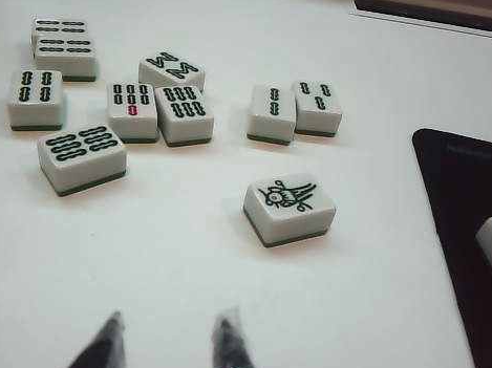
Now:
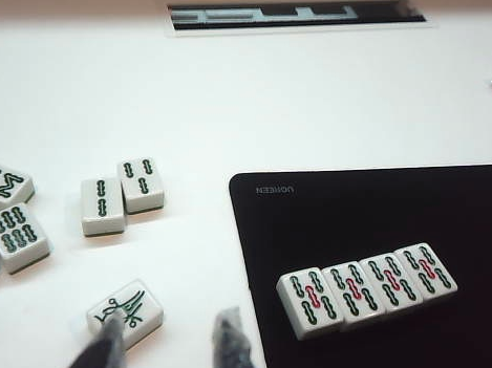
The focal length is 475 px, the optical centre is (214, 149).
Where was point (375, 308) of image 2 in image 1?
out of view
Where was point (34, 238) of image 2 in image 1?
[202, 113]
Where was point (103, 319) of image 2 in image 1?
[267, 194]
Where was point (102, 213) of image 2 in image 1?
[274, 113]
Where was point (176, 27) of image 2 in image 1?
[359, 8]
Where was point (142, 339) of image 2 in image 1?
[301, 238]
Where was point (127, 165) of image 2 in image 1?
[303, 84]
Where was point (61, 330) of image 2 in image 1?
[213, 205]
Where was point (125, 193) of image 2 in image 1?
[299, 105]
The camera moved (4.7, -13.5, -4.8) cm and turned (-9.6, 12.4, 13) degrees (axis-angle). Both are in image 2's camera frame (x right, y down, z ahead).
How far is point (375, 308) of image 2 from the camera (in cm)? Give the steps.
In image 1: out of view, so can't triangulate
Depth ~ 34.8 cm
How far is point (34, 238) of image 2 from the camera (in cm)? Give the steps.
In image 1: (202, 113)
Lens distortion: small
With the camera's turn undone = (202, 113) rotated by (9.6, -12.4, -13) degrees = (78, 45)
Shift in y = 45 - 238 = -193 px
Pixels from centre = 45 - 149 = -104 px
Depth = (focal length * move down - pixels from centre * move ahead) / shift = (475 * (-13.5) - (-104) * (-4.8)) / (-193) = (-6412.5 - 499.2) / (-193) = -6911.7 / (-193) = 35.8 cm
